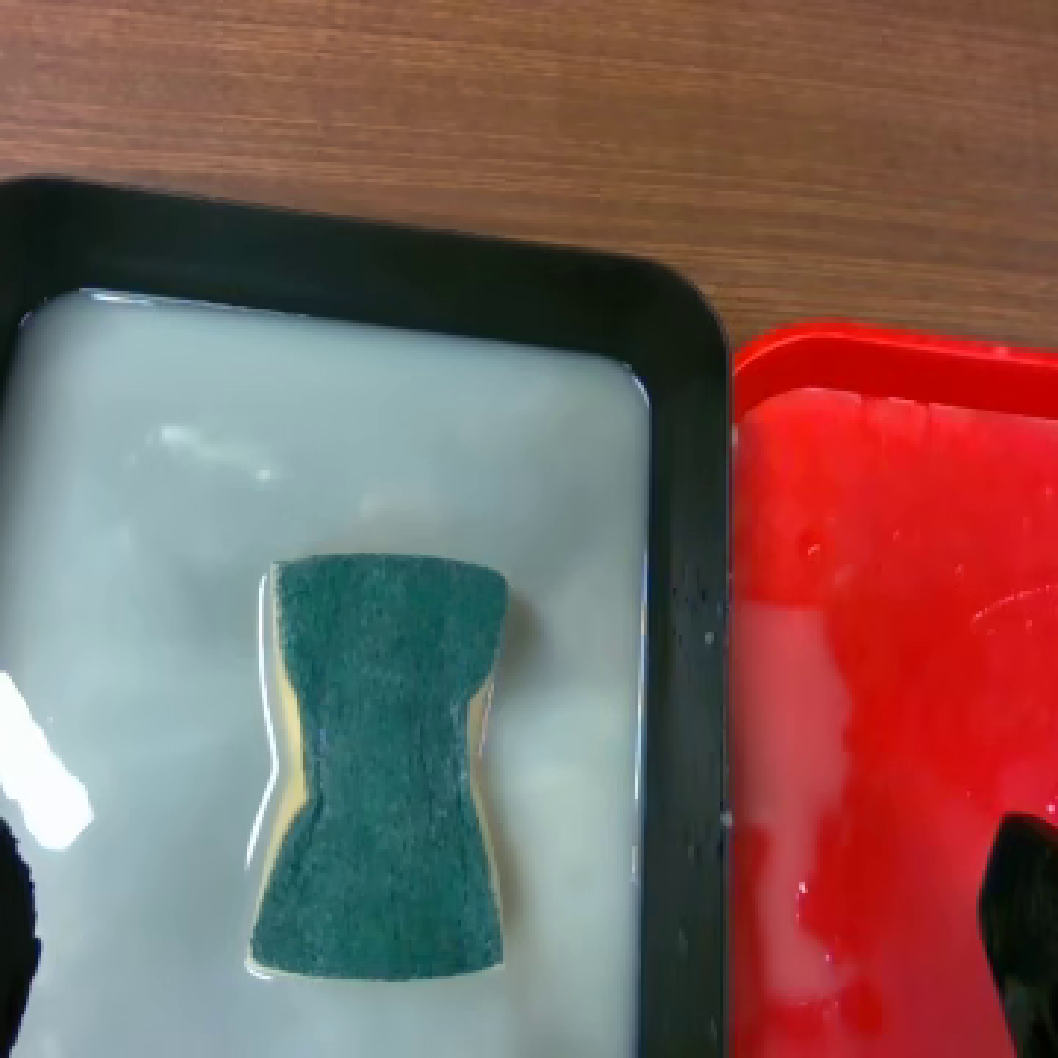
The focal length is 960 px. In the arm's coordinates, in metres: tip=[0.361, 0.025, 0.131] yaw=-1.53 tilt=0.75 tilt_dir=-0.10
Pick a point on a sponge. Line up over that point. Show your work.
Sponge: at (377, 900)
Spot straight below the gripper: (433, 838)
Gap right in the picture: about -0.011 m
Gap up in the picture: about -0.013 m
Picture right, in the arm's axes = (cos(yaw), sin(yaw)) = (cos(-1.53), sin(-1.53)) = (0.041, -0.999)
Picture up, in the arm's axes = (-sin(yaw), cos(yaw)) = (0.999, 0.041)
Move = gap right * picture right + gap up * picture up = -0.011 * (0.041, -0.999) + (-0.013) * (0.999, 0.041) = (-0.013, 0.010) m
Goal = tip + move = (0.361, 0.025) + (-0.013, 0.010) = (0.348, 0.035) m
Distance to move = sqrt((-0.013)^2 + 0.010^2) = 0.016 m
Lined up to begin with (within 0.02 m)? 0.016 < 0.02, so yes
